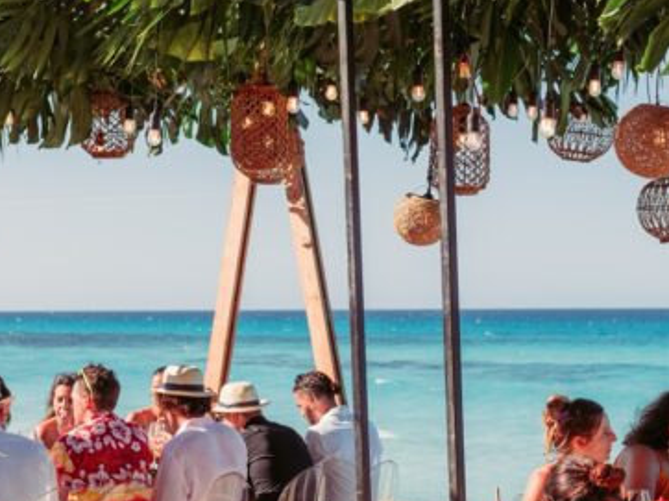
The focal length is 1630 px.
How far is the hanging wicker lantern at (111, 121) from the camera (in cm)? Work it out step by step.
Opposite edges: (107, 90), (107, 160)
Real size ≈ 37.0 cm
Size in pixels = 160 - 90 = 70 px
Depth = focal length × real size / size in pixels = 1630 × 37.0 / 70 = 861.6 cm
